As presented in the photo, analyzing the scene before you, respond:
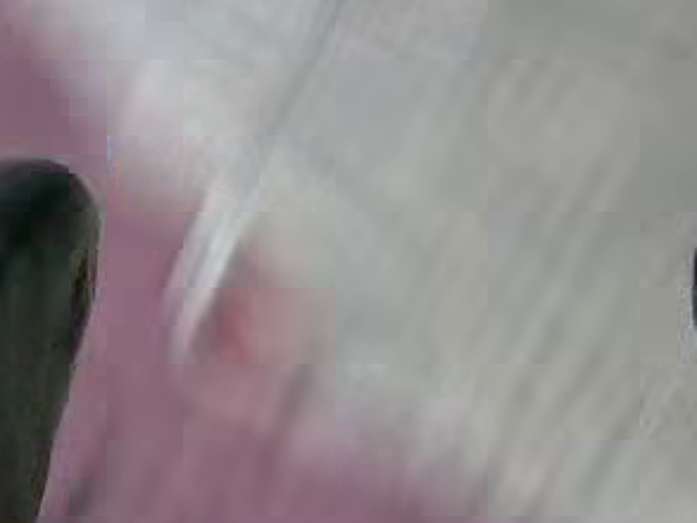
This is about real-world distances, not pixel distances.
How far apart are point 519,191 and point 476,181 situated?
0.70 inches

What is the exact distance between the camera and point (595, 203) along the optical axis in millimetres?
372

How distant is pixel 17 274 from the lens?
7.9cm

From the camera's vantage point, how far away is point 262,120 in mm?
434

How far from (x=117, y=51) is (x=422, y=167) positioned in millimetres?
191

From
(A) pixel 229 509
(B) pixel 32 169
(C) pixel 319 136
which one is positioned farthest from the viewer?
(C) pixel 319 136

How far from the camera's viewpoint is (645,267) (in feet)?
1.131

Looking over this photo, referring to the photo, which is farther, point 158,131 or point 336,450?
point 158,131

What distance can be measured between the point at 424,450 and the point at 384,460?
14 mm

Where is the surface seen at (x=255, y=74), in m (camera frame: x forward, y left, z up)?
(0.464, 0.046, 0.091)

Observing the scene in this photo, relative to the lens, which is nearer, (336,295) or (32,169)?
(32,169)

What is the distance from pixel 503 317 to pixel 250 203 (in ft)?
0.311

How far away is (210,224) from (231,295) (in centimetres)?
3.8

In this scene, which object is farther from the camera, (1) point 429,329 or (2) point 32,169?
(1) point 429,329

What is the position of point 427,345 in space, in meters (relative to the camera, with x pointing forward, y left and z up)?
(0.326, -0.026, -0.027)

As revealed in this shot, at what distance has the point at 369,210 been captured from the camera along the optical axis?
38.1 centimetres

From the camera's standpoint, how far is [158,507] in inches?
9.83

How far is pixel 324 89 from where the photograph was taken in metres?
0.449

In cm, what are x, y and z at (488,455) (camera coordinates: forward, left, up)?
(29.1, -4.1, -5.6)

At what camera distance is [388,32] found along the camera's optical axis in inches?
18.93

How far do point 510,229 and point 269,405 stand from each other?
0.450 ft

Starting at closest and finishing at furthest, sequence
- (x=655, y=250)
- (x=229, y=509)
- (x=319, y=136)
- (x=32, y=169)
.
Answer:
1. (x=32, y=169)
2. (x=229, y=509)
3. (x=655, y=250)
4. (x=319, y=136)

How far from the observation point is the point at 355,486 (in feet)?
0.821
